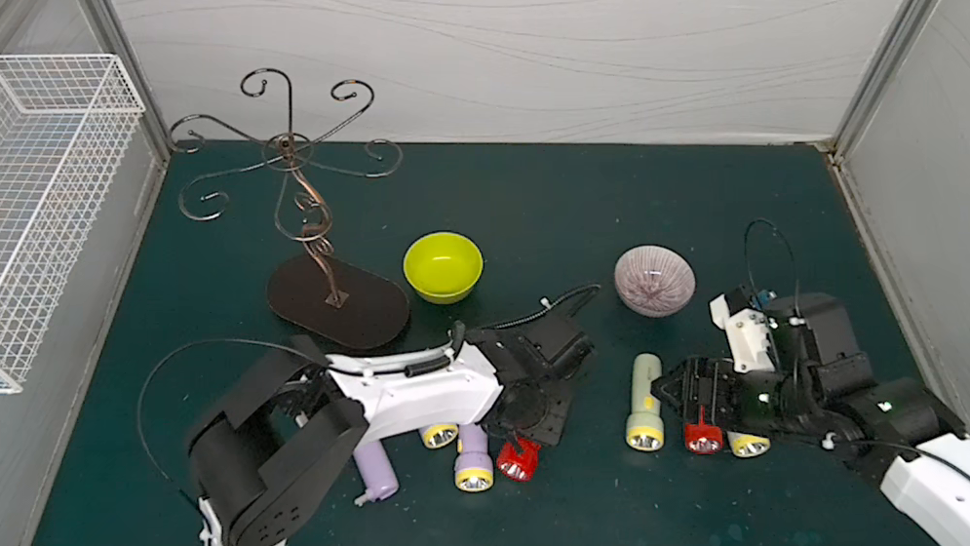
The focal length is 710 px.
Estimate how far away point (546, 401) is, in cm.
80.1
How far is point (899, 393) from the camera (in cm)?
56.6
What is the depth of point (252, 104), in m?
0.830
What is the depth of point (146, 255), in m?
1.099
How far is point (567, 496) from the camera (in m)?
0.855
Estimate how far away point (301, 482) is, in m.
0.472
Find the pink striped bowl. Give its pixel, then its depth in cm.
(655, 282), 104.6 cm
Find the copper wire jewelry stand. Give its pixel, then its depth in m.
(302, 292), 1.019 m
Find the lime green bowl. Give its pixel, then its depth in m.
(444, 267), 1.052 m
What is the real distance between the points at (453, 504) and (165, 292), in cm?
52.3
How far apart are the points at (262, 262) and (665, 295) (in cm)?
60.3
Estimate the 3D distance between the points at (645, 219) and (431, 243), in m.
0.352
